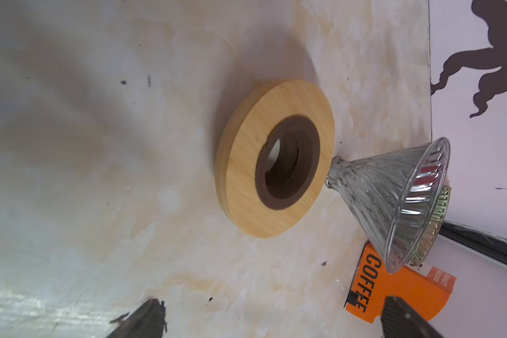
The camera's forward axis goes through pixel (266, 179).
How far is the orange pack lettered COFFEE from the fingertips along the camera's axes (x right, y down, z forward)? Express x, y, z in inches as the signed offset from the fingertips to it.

(7.9, 3.6, 9.5)

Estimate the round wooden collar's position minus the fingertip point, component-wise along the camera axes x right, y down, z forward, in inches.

(-0.1, -1.4, 2.6)

